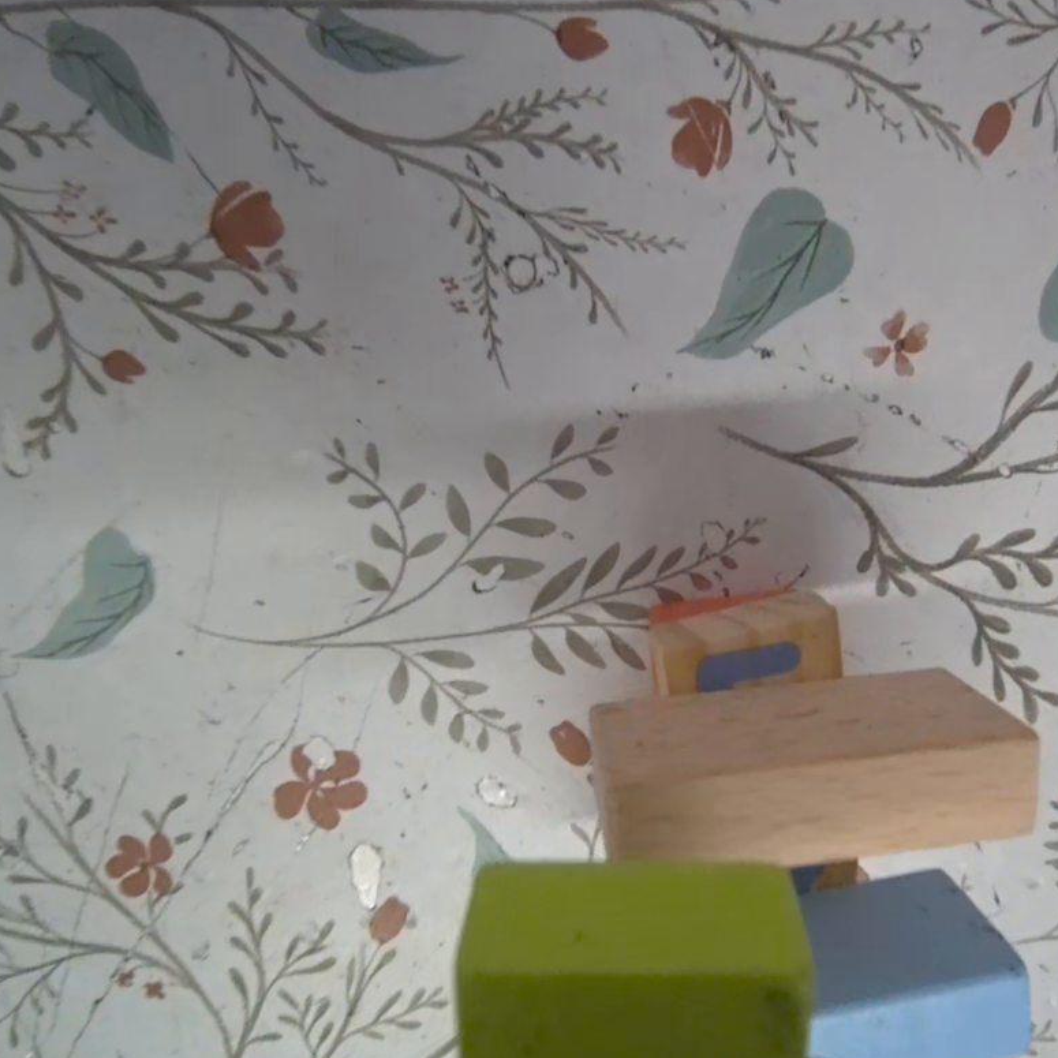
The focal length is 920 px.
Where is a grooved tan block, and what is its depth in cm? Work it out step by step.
Position in the image: (855, 765)
Edge pixels: (598, 793), (1037, 750)
Size in pixels = √((1037 − 598)² + (793 − 750)²) = 441 px
True size ≈ 6.0 cm
Distance from the camera = focal length × true size ÷ size in pixels = 920 × 6.0 ÷ 441 = 12.5 cm
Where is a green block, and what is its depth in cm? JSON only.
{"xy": [636, 975], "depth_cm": 7.5}
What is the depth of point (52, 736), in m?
0.167
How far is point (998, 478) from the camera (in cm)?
17.8
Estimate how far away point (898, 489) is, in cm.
17.6
